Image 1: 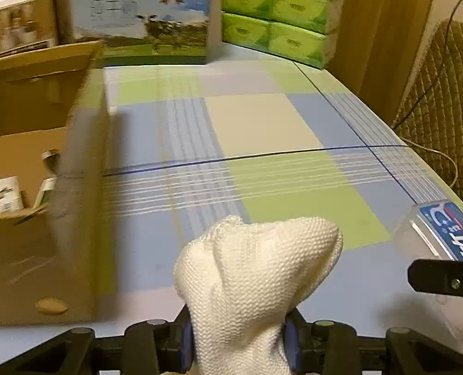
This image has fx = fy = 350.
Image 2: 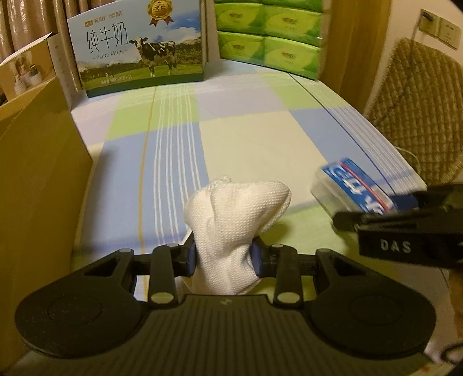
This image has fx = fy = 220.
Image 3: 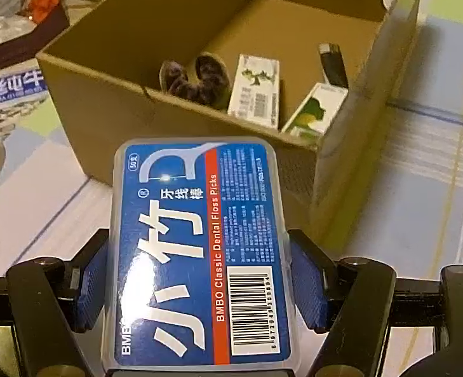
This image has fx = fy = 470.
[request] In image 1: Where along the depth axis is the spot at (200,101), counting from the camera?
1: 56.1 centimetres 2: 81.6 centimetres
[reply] 1
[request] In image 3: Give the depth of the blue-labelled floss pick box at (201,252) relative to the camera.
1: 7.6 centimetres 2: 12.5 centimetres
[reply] 2
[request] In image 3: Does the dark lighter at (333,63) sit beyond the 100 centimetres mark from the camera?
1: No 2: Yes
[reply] 1
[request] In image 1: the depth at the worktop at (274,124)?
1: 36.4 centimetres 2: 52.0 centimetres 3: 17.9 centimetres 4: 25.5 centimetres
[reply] 2
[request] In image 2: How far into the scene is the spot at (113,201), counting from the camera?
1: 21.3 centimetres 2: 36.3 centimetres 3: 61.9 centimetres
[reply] 1
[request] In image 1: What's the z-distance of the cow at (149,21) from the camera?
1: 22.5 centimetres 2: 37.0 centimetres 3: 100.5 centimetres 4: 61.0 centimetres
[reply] 4
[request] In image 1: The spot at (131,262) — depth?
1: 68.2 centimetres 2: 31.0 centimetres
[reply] 2
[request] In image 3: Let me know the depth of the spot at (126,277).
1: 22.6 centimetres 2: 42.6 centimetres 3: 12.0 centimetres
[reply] 3
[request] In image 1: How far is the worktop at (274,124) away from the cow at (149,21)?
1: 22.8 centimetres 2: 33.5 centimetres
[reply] 2
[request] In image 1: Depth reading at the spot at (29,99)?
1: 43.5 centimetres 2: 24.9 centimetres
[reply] 1
